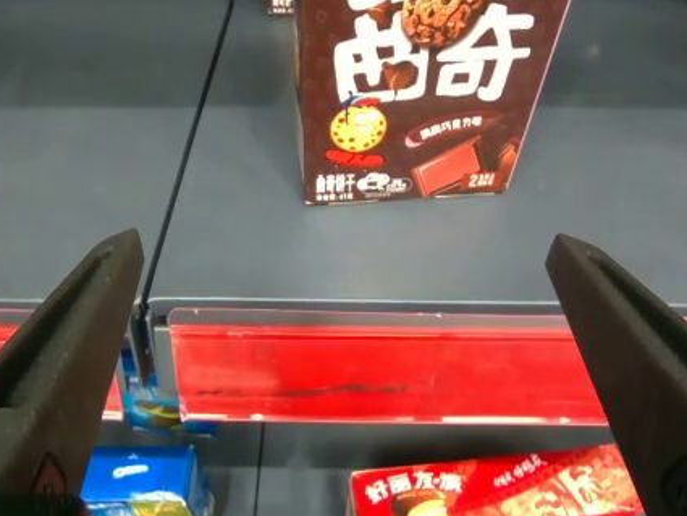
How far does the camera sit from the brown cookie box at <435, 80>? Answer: about 7.8 inches
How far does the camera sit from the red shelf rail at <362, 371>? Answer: about 7.9 inches
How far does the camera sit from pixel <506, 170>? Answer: about 9.2 inches
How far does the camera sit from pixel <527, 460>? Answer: about 18.6 inches
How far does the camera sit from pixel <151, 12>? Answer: about 14.1 inches
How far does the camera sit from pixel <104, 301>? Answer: about 3.7 inches
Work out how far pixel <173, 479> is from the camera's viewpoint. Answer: about 17.1 inches
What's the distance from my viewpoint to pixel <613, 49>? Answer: about 13.0 inches
